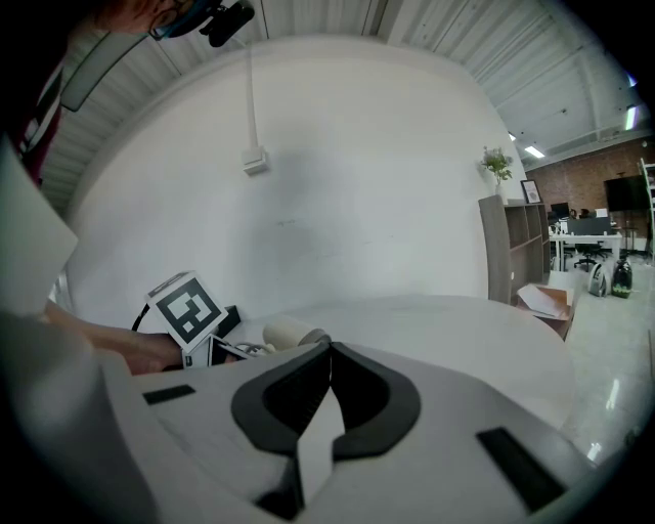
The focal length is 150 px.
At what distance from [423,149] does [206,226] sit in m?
0.964

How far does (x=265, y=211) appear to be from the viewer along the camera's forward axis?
1.676ft

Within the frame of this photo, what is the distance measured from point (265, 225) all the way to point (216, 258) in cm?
23.5

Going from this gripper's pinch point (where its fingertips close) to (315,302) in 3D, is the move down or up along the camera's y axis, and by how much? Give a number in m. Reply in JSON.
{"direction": "down", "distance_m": 0.087}

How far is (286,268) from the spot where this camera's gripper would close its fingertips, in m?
0.450

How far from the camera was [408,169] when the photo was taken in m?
0.532

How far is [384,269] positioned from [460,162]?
2.250 ft

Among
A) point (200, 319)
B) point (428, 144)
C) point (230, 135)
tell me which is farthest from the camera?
point (428, 144)

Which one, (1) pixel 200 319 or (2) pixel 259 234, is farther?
(2) pixel 259 234

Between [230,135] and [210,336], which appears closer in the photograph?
[210,336]

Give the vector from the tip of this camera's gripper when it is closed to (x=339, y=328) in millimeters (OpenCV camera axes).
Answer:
(31, 110, 267)

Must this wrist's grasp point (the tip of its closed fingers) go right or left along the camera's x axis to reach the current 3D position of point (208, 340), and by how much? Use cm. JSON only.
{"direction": "left", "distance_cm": 12.2}

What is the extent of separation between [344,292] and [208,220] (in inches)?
23.35

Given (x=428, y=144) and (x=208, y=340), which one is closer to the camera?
(x=208, y=340)

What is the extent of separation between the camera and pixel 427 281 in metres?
0.571

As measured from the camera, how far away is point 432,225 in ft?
1.823

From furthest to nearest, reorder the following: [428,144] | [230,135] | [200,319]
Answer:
[428,144], [230,135], [200,319]

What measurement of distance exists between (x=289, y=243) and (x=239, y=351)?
0.404m

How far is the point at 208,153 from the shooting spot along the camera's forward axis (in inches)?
18.64

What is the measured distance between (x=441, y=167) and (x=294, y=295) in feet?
2.747

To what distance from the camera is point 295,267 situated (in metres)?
0.532

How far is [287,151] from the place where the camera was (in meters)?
0.497

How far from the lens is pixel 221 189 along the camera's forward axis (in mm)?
493

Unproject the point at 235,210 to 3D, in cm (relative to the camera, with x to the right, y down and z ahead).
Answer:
(-34.6, -19.7, 50.4)

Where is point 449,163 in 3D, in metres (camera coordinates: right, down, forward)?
(0.565, -0.474, 0.542)

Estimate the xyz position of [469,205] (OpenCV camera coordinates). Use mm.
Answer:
(666, -280, 562)

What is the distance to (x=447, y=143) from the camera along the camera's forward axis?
53.4cm
